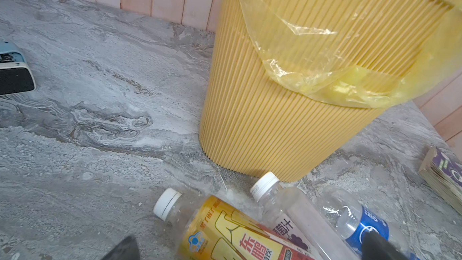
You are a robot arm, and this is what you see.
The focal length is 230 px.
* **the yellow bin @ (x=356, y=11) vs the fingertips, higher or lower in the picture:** higher
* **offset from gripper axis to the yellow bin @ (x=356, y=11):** 3 inches right / 3 inches up
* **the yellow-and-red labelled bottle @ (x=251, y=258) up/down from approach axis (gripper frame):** 5 inches down
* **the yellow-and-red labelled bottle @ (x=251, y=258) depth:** 9 inches
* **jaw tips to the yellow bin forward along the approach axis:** 4 inches
